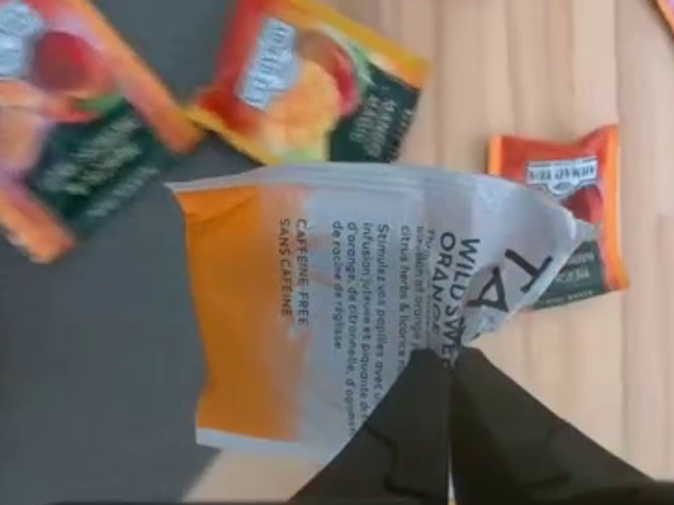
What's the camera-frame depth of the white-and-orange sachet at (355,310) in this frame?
Around 12.0 centimeters
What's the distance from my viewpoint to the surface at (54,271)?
Around 19.9 centimeters
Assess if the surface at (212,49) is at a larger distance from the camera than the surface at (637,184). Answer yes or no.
No
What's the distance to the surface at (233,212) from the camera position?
Around 12.6 centimeters
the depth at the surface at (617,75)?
Around 26.8 centimeters
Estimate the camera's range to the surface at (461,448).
Around 8.1 centimeters
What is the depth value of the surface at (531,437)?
Around 6.9 centimeters
